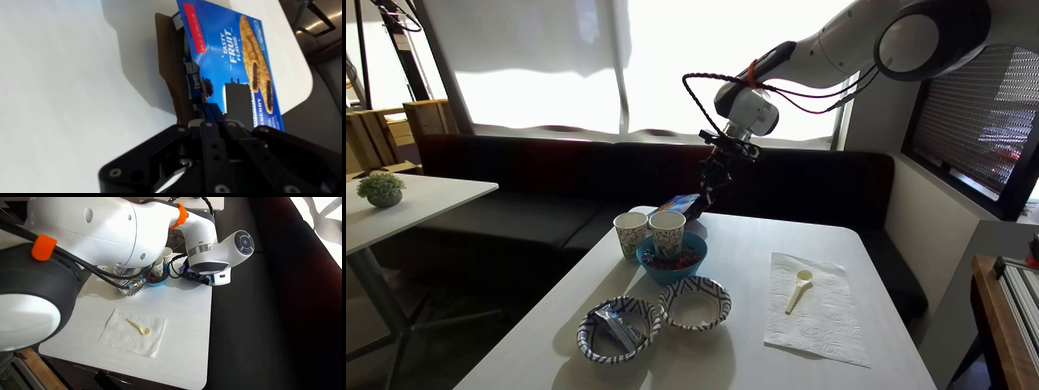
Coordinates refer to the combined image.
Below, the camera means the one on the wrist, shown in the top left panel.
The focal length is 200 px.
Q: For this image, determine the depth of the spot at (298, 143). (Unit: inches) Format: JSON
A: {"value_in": 4.2}
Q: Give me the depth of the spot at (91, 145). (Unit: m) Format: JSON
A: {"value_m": 0.237}
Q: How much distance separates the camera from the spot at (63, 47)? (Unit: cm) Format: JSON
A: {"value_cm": 24.0}
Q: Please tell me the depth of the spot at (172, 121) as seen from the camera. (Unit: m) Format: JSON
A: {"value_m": 0.270}
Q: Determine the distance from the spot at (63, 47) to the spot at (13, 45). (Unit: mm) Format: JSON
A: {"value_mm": 51}
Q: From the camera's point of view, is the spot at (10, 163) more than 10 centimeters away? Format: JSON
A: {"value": true}
